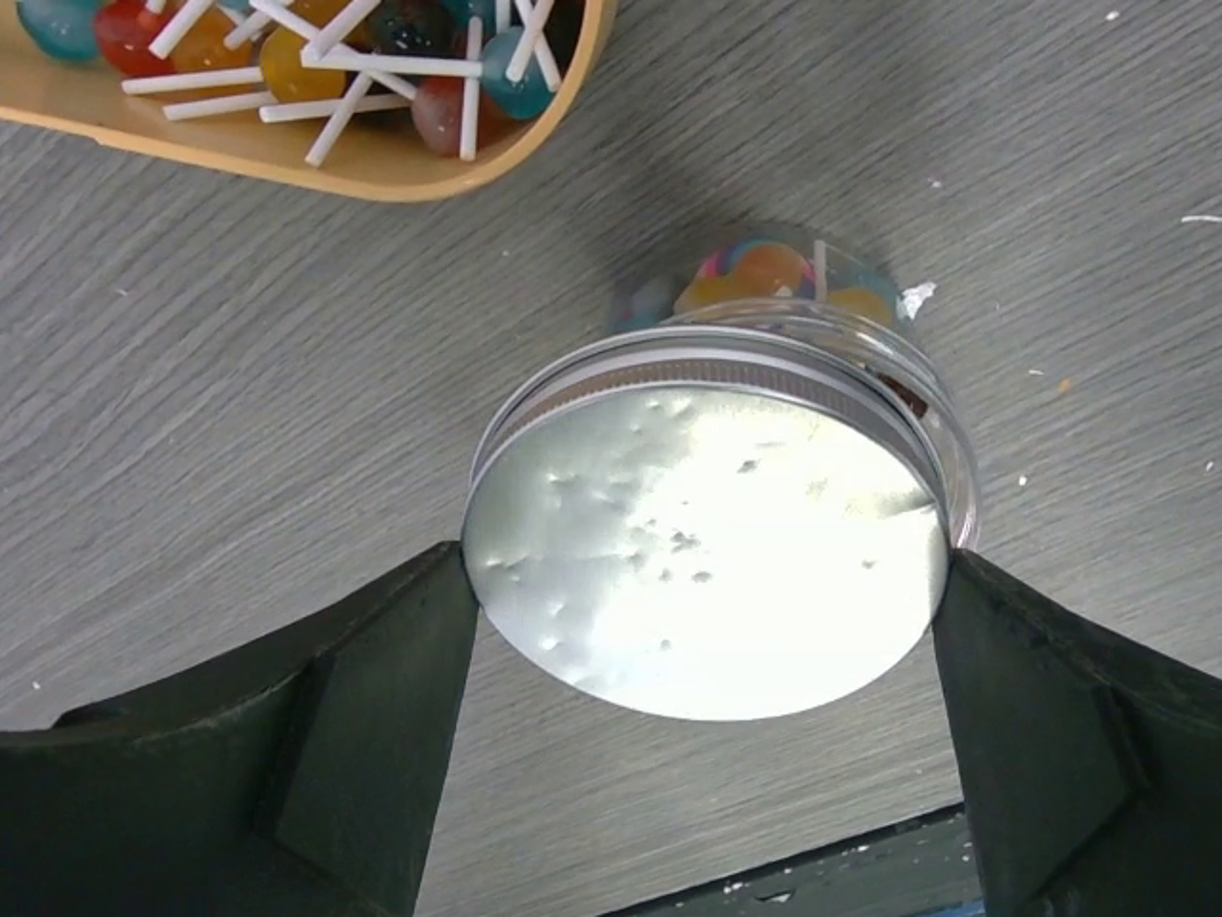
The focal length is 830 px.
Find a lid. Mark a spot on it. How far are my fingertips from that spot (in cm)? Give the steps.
Where the fingertips would meet: pixel (700, 562), depth ≈ 14.9 cm
Lid: pixel (705, 545), depth ≈ 13.9 cm
Ahead = object depth − fingertip depth = 13.9 − 14.9 = -1.0 cm
Right of the fingertips ≈ 0.1 cm
Down from the fingertips ≈ -0.4 cm
Straight-line distance = √(ahead² + right² + down²) = √((-1.0)² + 0.1² + (-0.4)²) = 1.1 cm
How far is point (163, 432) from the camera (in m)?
0.224
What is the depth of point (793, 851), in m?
0.327
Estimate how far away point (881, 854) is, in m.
0.327
